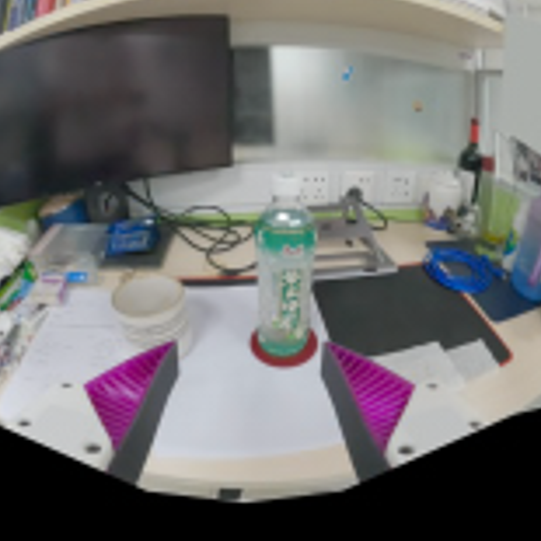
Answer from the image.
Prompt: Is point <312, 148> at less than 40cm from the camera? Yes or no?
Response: No.

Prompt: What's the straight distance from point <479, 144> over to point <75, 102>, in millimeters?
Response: 922mm.

